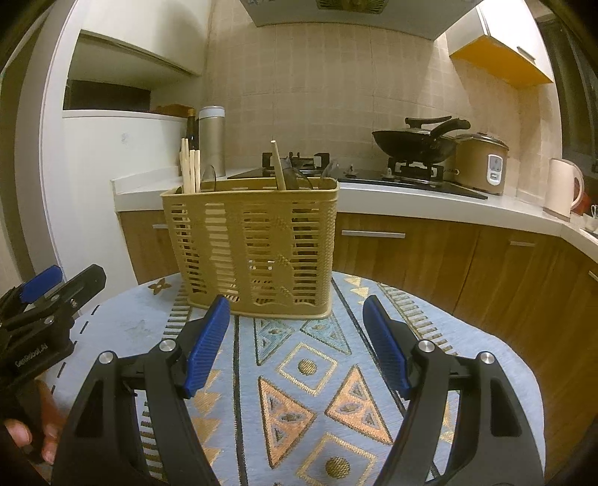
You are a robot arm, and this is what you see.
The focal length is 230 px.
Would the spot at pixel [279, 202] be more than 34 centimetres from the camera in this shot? No.
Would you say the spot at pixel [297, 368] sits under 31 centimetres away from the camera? Yes.
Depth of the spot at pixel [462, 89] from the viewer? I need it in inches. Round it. 29 inches.
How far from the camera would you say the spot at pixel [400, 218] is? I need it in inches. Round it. 18 inches.
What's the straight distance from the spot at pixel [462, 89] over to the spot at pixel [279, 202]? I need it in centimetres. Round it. 125 centimetres.
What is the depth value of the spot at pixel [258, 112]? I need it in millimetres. 919 millimetres.
